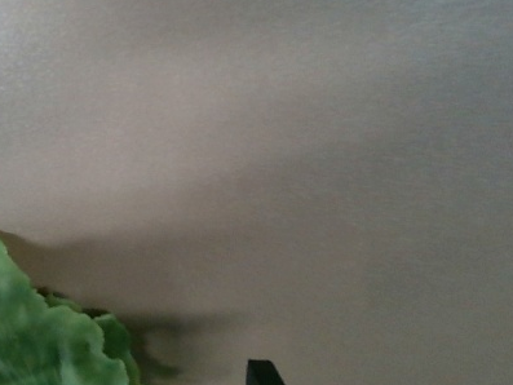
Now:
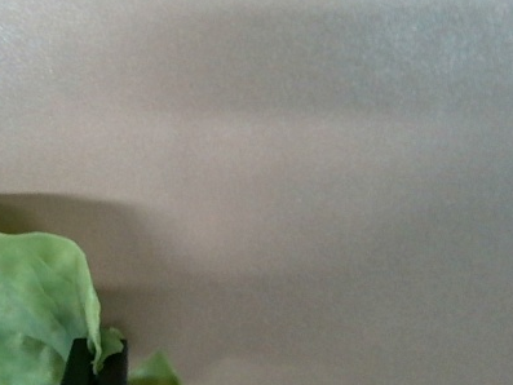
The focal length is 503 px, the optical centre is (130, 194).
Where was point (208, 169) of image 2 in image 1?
[257, 56]
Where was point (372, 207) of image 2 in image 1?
[457, 65]
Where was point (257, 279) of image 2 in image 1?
[331, 177]
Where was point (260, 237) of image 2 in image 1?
[328, 126]
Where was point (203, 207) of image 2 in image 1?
[257, 103]
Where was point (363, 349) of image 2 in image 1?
[463, 236]
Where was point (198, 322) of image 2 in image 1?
[270, 239]
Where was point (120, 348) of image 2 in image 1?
on the gripper
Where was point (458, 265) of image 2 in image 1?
out of view
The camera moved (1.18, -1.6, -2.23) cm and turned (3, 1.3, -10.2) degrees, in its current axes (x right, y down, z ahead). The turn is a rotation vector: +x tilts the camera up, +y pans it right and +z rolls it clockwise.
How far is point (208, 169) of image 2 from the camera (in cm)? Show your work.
Same point in image 1: (257, 56)
Lens distortion: small
Corrected for the turn = (257, 56) rotated by (-3, -1.3, 10.2) degrees = (263, 108)
Disparity in y = 108 - 169 = -61 px
Pixels from centre = 108 - 194 = -86 px
Depth = (focal length * move down - pixels from centre * move ahead) / disparity = (503 * (-1.6) - (-86) * (-2.23)) / (-61) = (-804.8 - 191.78) / (-61) = -996.58 / (-61) = 16.3 cm
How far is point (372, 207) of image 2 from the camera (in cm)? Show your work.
Same point in image 1: (457, 65)
Lens distortion: small
Corrected for the turn = (457, 65) rotated by (-3, -1.3, 10.2) degrees = (453, 151)
Disparity in x = 453 - 372 = 81 px
Pixels from centre = 453 - 130 = 323 px
Depth = (focal length * move right - pixels from centre * move ahead) / disparity = (503 * 1.18 - 323 * (-2.23)) / 81 = (593.54 - (-720.29)) / 81 = 1313.83 / 81 = 16.2 cm
